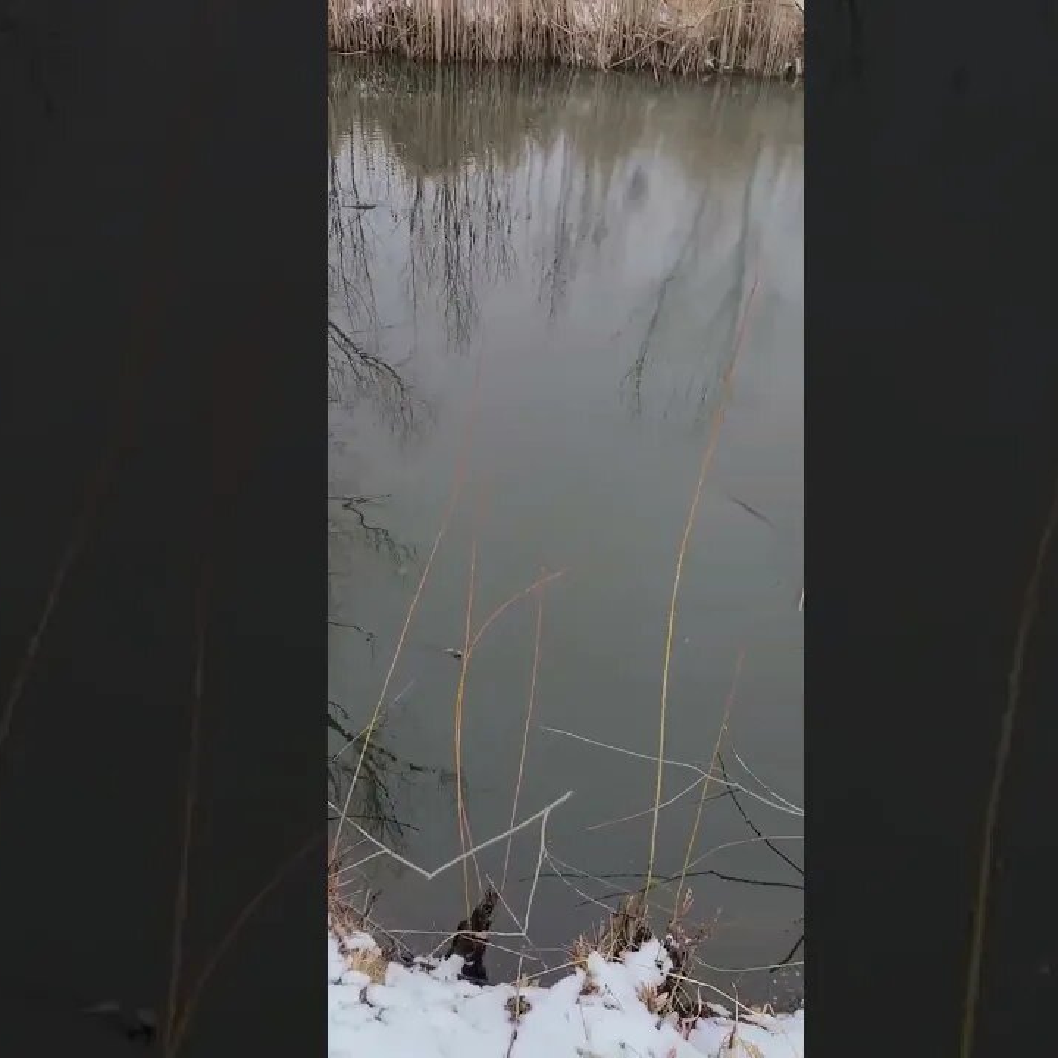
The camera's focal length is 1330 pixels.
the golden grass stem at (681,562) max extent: 1.28 m.
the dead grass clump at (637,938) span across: 0.24 m.
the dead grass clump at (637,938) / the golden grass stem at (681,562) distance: 0.87 m.
